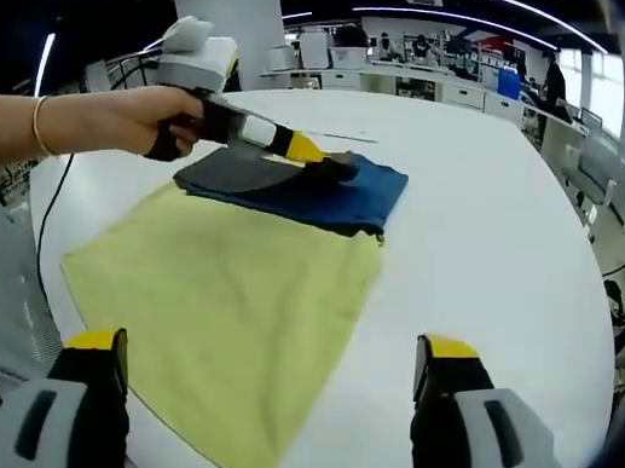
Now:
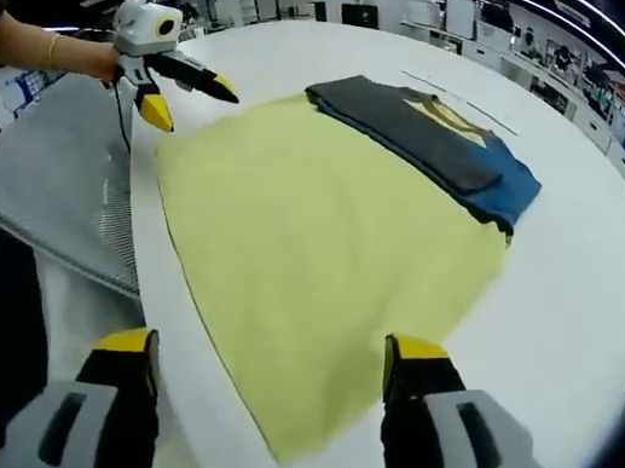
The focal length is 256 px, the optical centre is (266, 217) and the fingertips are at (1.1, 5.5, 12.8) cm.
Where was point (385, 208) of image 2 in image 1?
[257, 261]
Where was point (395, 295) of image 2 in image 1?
[286, 327]
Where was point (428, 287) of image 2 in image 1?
[313, 309]
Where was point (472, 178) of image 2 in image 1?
[332, 202]
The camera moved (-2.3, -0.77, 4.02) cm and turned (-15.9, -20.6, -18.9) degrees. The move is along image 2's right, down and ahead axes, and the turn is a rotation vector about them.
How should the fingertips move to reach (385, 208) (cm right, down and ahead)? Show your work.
Match in image 1: (257, 261)
Lens distortion: too large to triangulate
Estimated depth ≈ 19.6 cm
Right of the camera ≈ 9.9 cm
Down from the camera ≈ -0.7 cm
From the fingertips = (right, down, depth) − fingertips = (9.9, -0.7, 19.6) − (1.1, 5.5, 12.8) = (8.8, -6.2, 6.8) cm
Between the fingers? no
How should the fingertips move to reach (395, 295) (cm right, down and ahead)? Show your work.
Match in image 1: (286, 327)
Lens distortion: too large to triangulate
Estimated depth ≈ 14.6 cm
Right of the camera ≈ 8.5 cm
Down from the camera ≈ 5.1 cm
From the fingertips = (right, down, depth) − fingertips = (8.5, 5.1, 14.6) − (1.1, 5.5, 12.8) = (7.4, -0.4, 1.8) cm
Between the fingers? no
